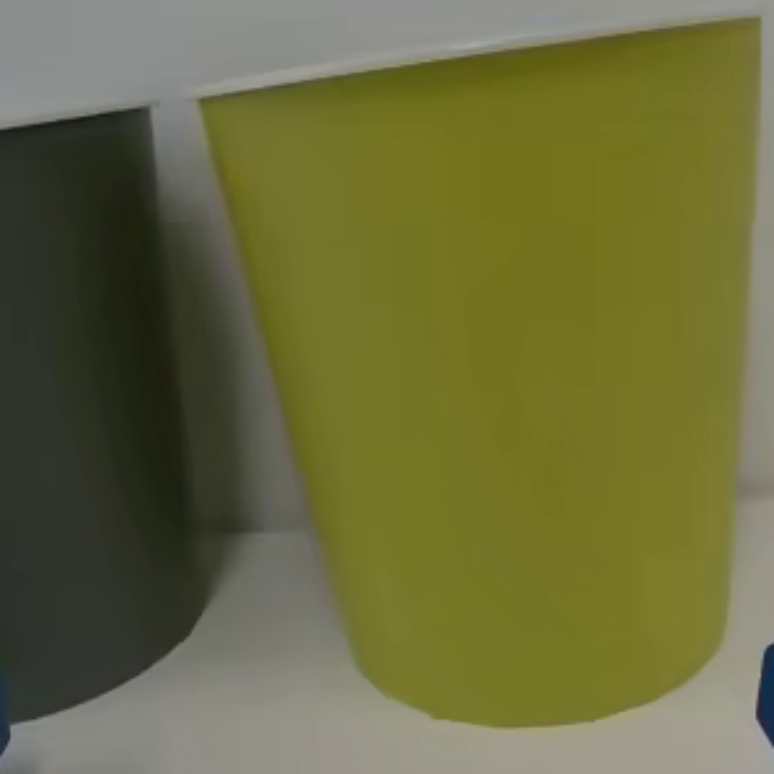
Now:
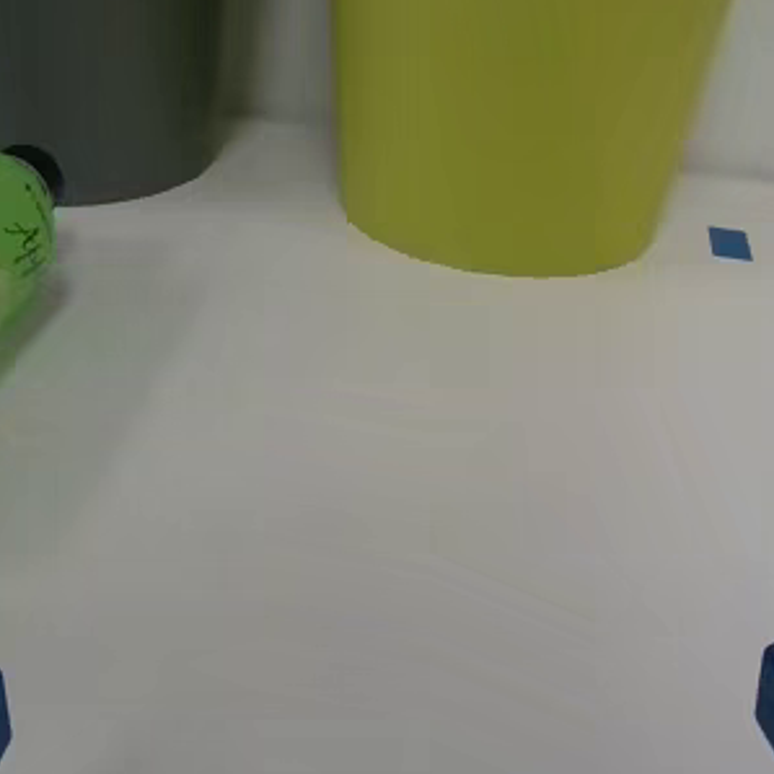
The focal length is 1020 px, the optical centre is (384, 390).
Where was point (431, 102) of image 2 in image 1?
[419, 547]
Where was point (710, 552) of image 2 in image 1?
out of view
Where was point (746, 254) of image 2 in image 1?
out of view
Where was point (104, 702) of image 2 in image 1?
out of view
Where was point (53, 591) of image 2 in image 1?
out of view
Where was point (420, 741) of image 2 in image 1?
out of view
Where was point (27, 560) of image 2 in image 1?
out of view
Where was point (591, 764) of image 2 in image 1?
out of view
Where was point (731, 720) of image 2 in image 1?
out of view
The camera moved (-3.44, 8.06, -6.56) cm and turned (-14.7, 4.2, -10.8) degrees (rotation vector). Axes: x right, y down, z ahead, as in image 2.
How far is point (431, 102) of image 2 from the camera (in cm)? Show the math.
Same point in image 1: (419, 547)
Lens distortion: small
With the camera's turn undone = (419, 547) rotated by (14.7, -4.2, 10.8) degrees = (339, 282)
Parallax in y = 282 - 102 = 180 px
Pixels from centre = 282 - 390 = -108 px
Depth = (focal length * move down - pixels from centre * move ahead) / parallax = (1020 * 8.06 - (-108) * (-6.56)) / 180 = (8221.2 - 708.48) / 180 = 7512.72 / 180 = 41.7 cm
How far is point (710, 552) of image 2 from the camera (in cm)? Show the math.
Same point in image 1: out of view, so can't triangulate
Depth by eye: about 29.9 cm
